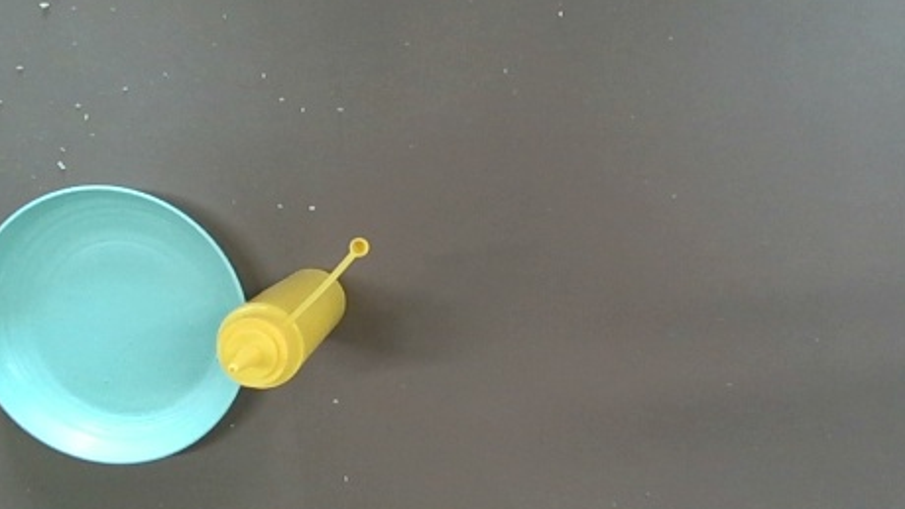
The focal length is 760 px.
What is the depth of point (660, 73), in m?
0.52
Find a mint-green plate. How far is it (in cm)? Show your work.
Position in the image: (99, 297)
Edges: (94, 460), (112, 187)
Size in the image = sqrt((112 - 94)^2 + (460 - 187)^2) = 274 px
Real size: about 19.7 cm
Depth = focal length * real size / size in the image = 760 * 19.7 / 274 = 54.6 cm
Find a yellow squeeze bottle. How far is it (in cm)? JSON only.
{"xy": [274, 331], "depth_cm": 39.5}
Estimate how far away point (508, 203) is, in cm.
53.4
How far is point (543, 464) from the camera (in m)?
0.57
